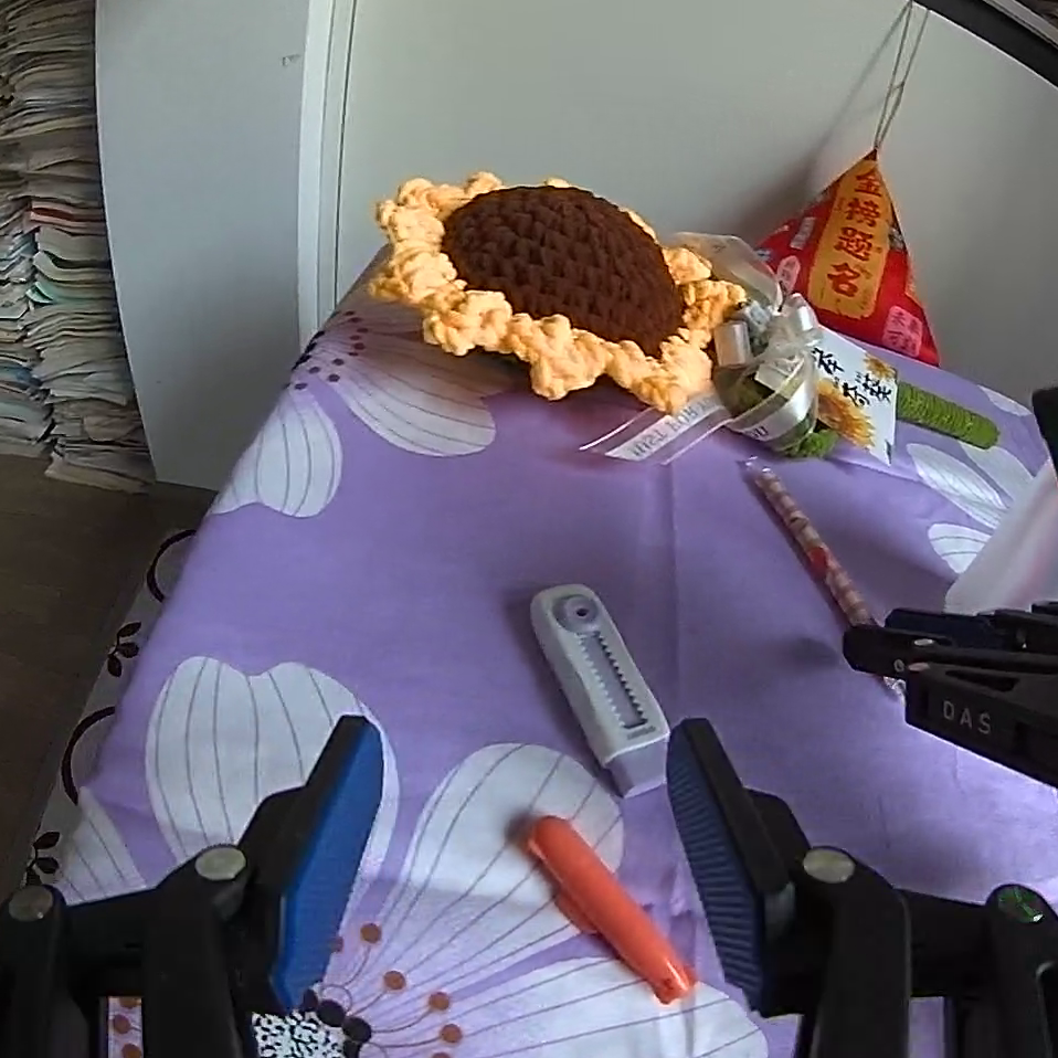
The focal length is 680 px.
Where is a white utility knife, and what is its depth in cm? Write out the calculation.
Position in the image: (600, 687)
Edges: (568, 704), (637, 669)
Size in pixels = √((637 - 568)² + (704 - 669)²) = 77 px
Actual size ≈ 2.6 cm
Depth = focal length × actual size / size in pixels = 680 × 2.6 / 77 = 23.0 cm
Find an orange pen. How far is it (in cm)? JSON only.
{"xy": [611, 905], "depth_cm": 17.2}
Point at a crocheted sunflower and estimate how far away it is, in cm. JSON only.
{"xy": [553, 278], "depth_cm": 29.5}
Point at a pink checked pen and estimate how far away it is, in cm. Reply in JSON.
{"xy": [807, 532], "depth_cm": 29.5}
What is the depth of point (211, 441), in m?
0.770
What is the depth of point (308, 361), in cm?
32.2
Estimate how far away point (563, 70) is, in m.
0.498
